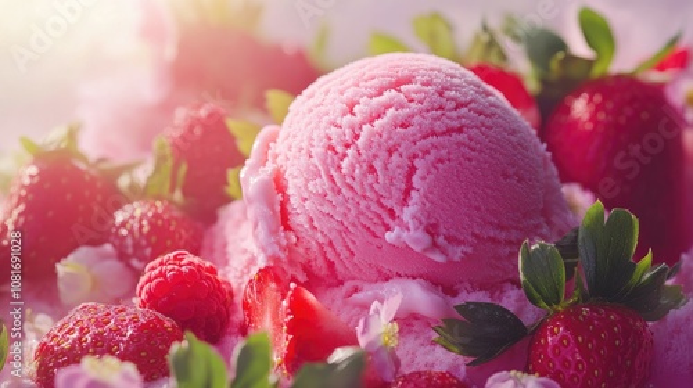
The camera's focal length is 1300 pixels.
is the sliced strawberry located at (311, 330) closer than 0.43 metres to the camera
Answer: yes
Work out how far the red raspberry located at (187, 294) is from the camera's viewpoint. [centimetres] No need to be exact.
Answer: 25 centimetres
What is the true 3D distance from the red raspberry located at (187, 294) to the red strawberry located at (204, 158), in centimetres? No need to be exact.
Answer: 6 centimetres
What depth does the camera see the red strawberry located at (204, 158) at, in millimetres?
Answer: 303 millimetres
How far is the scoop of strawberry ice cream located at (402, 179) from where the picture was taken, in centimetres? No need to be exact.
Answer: 25 centimetres
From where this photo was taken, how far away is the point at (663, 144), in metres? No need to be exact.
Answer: 0.31 metres
